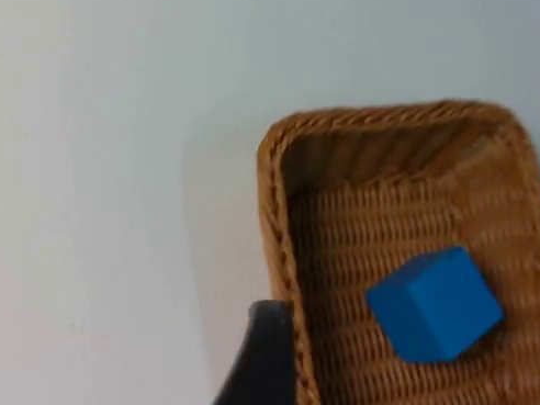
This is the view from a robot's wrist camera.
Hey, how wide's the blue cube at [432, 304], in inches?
Around 2.8 in.
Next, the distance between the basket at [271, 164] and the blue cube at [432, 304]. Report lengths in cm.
Around 12.7 cm.
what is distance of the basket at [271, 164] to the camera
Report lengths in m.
Around 0.386 m.
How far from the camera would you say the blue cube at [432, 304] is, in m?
Around 0.398 m.
